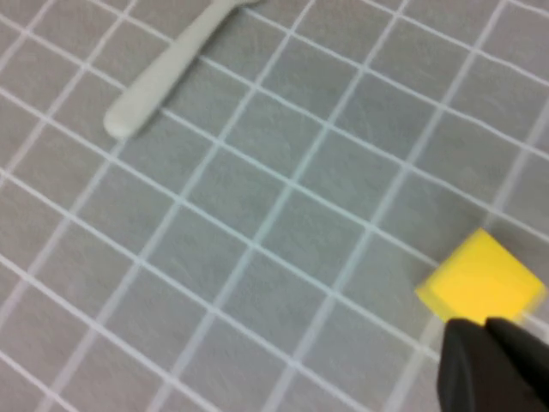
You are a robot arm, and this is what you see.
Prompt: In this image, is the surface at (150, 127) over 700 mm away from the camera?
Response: no

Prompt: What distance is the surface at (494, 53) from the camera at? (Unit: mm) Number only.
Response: 294

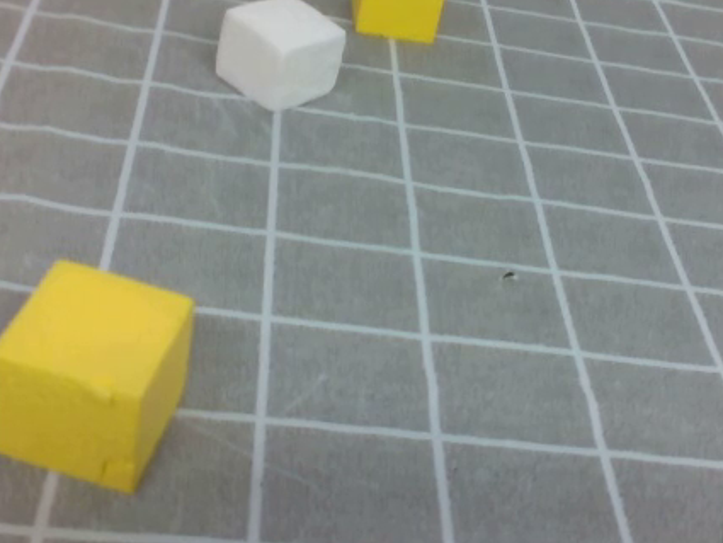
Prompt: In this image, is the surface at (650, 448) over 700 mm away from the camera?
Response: no

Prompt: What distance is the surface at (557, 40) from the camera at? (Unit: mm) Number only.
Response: 495

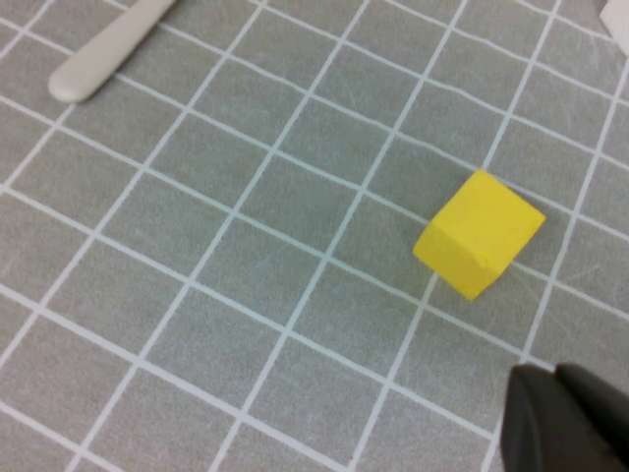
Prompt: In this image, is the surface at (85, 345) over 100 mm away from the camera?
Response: yes

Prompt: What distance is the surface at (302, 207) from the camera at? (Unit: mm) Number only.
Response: 280

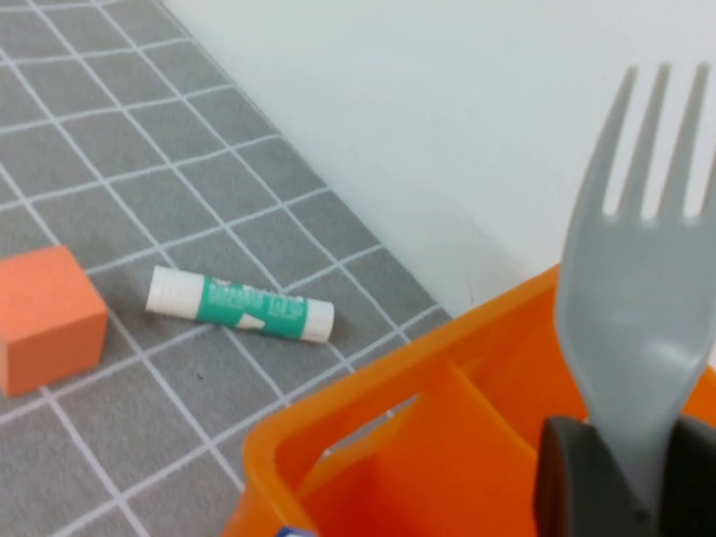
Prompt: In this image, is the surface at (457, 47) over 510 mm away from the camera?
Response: no

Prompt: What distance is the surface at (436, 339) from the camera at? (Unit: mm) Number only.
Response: 179

